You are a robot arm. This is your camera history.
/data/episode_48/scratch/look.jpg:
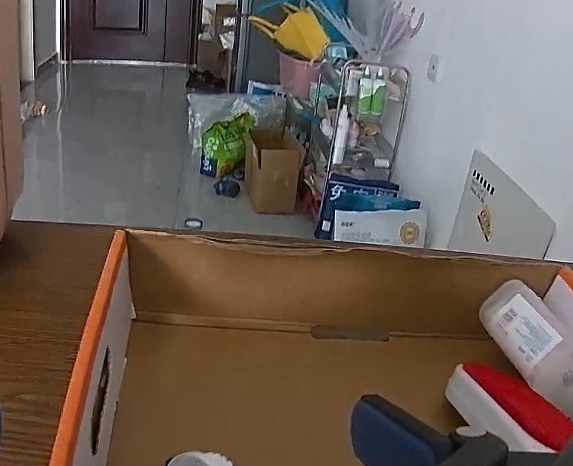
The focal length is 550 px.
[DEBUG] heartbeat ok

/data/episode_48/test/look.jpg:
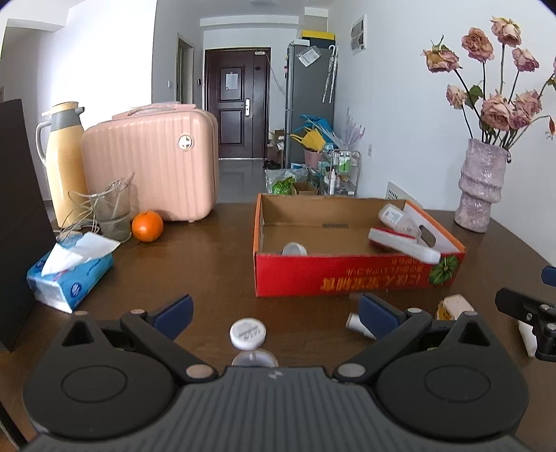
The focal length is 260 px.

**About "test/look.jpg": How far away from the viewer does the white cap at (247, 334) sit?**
10.8 inches

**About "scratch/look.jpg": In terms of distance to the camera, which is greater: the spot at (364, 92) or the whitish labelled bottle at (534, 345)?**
The spot at (364, 92)

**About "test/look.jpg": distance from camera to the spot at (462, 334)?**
2.7 inches

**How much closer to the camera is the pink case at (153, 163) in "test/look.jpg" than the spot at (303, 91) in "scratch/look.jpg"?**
77.5 inches

